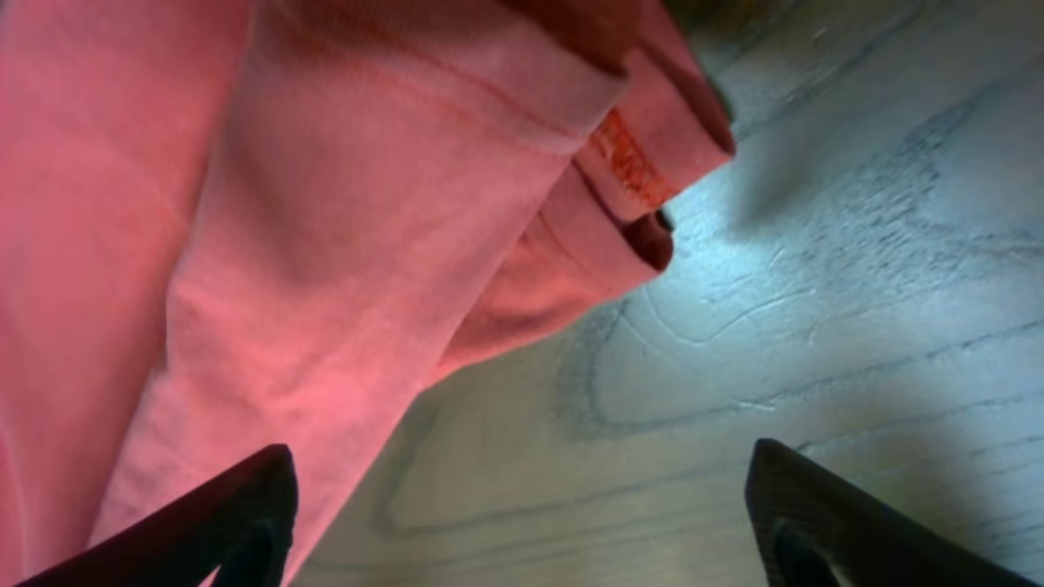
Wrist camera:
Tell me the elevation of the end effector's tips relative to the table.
Approximately 54 millimetres.
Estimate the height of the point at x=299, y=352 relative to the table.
Approximately 28 millimetres.
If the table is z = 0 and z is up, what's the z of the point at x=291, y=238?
Approximately 23 millimetres.
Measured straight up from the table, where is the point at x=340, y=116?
Approximately 17 millimetres.
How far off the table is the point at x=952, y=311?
Approximately 0 millimetres.
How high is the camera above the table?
Approximately 105 millimetres.
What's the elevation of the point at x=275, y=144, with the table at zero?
Approximately 18 millimetres.
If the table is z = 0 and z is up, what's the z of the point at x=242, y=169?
Approximately 18 millimetres.
